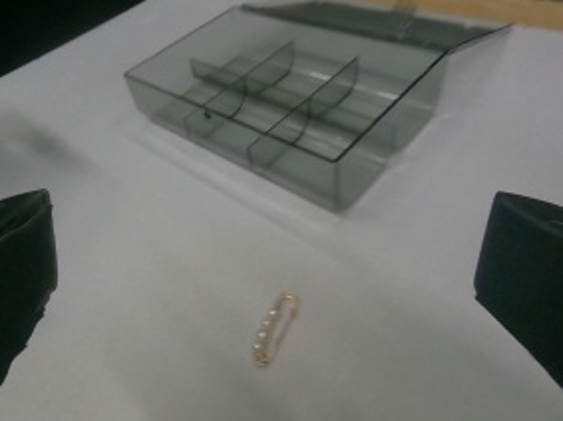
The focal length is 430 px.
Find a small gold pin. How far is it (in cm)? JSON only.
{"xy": [275, 328], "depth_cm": 20.4}
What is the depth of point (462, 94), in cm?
29.9
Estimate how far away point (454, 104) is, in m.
0.29
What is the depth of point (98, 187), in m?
0.30
